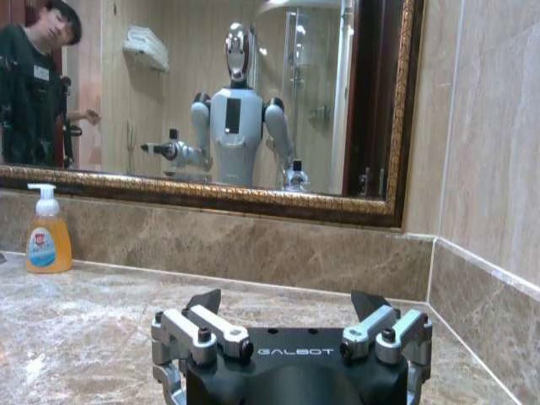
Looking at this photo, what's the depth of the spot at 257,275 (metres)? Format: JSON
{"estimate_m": 0.689}

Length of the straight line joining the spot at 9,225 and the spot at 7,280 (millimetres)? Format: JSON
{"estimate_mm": 199}

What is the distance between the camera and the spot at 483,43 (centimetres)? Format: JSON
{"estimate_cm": 53.1}

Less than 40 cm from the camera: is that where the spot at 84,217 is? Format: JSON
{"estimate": false}

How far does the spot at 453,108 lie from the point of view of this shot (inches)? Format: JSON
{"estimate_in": 24.4}

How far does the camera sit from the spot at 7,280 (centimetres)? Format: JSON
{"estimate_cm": 59.8}

